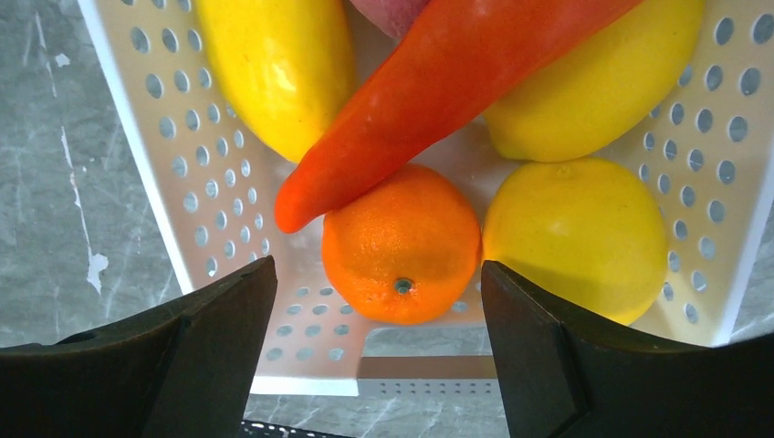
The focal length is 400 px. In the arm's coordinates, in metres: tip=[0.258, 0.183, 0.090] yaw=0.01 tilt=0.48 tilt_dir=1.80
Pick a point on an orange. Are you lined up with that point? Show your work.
Orange: at (402, 237)
Going straight down, the gripper lands at: (381, 257)
Gap right in the picture: about 0.007 m
Gap up in the picture: about 0.008 m
Picture right, in the arm's axes = (cos(yaw), sin(yaw)) = (cos(0.01), sin(0.01)) = (1.000, 0.010)
Picture up, in the arm's axes = (-sin(yaw), cos(yaw)) = (-0.010, 1.000)
Move = gap right * picture right + gap up * picture up = 0.007 * (1.000, 0.010) + 0.008 * (-0.010, 1.000) = (0.007, 0.008) m
Target = tip + move = (0.258, 0.183) + (0.007, 0.008) = (0.265, 0.191) m
Distance to move = sqrt(0.007^2 + 0.008^2) = 0.011 m
Lined up (within 0.02 m)? 0.011 < 0.02, so yes
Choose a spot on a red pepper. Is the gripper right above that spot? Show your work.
Red pepper: at (476, 43)
Going straight down, the gripper lands at: (381, 257)
Gap right in the picture: about 0.030 m
Gap up in the picture: about 0.077 m
Picture right, in the arm's axes = (cos(yaw), sin(yaw)) = (cos(0.01), sin(0.01)) = (1.000, 0.010)
Picture up, in the arm's axes = (-sin(yaw), cos(yaw)) = (-0.010, 1.000)
Move = gap right * picture right + gap up * picture up = 0.030 * (1.000, 0.010) + 0.077 * (-0.010, 1.000) = (0.029, 0.077) m
Target = tip + move = (0.258, 0.183) + (0.029, 0.077) = (0.287, 0.260) m
Distance to move = sqrt(0.029^2 + 0.077^2) = 0.082 m
Lined up (within 0.02 m)? 0.082 >= 0.02, so no
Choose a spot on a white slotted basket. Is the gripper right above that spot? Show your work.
White slotted basket: at (697, 148)
Going straight down, the gripper lands at: (381, 257)
Gap right in the picture: about 0.124 m
Gap up in the picture: about 0.039 m
Picture right, in the arm's axes = (cos(yaw), sin(yaw)) = (cos(0.01), sin(0.01)) = (1.000, 0.010)
Picture up, in the arm's axes = (-sin(yaw), cos(yaw)) = (-0.010, 1.000)
Move = gap right * picture right + gap up * picture up = 0.124 * (1.000, 0.010) + 0.039 * (-0.010, 1.000) = (0.124, 0.040) m
Target = tip + move = (0.258, 0.183) + (0.124, 0.040) = (0.382, 0.223) m
Distance to move = sqrt(0.124^2 + 0.040^2) = 0.130 m
Lined up (within 0.02 m)? 0.130 >= 0.02, so no
